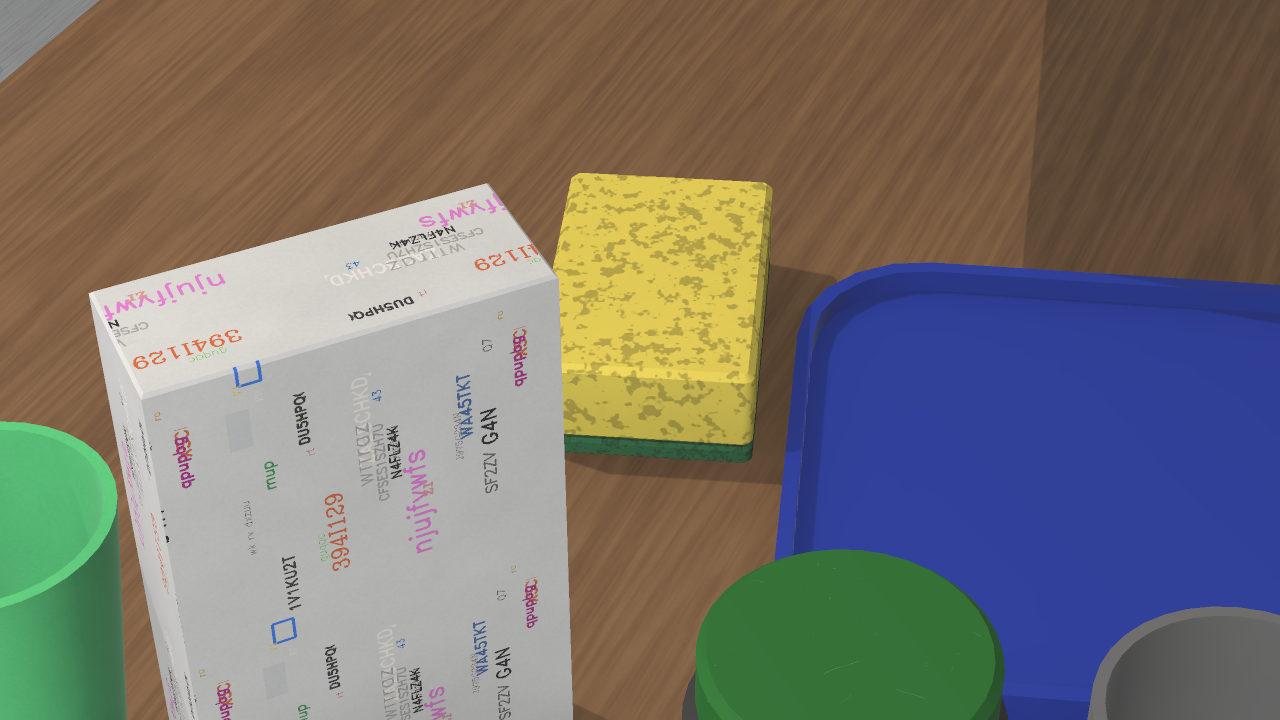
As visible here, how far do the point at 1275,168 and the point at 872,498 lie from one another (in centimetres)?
22.6

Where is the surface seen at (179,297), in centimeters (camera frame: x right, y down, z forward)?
(-9.8, -1.3, 51.4)

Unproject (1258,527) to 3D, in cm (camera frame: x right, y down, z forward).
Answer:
(17.6, 4.8, 68.8)

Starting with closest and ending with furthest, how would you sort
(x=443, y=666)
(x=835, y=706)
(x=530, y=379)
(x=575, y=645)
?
1. (x=835, y=706)
2. (x=530, y=379)
3. (x=443, y=666)
4. (x=575, y=645)

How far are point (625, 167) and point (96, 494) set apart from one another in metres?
0.296

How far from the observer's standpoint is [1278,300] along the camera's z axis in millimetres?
761

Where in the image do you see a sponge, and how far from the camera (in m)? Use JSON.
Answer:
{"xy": [662, 315], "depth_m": 0.716}

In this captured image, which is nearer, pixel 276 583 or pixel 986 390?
pixel 276 583

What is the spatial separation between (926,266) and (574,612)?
0.590ft

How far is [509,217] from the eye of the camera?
0.536 m

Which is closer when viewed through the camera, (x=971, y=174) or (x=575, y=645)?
(x=575, y=645)

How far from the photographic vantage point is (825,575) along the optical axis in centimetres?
48.1

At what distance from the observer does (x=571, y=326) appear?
2.335 ft

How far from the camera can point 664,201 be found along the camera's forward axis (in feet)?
2.493

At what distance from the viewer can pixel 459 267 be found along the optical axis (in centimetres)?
52.2

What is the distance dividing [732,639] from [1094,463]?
0.882 feet

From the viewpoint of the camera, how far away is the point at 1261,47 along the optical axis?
88.9 centimetres

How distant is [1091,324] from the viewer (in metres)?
0.760
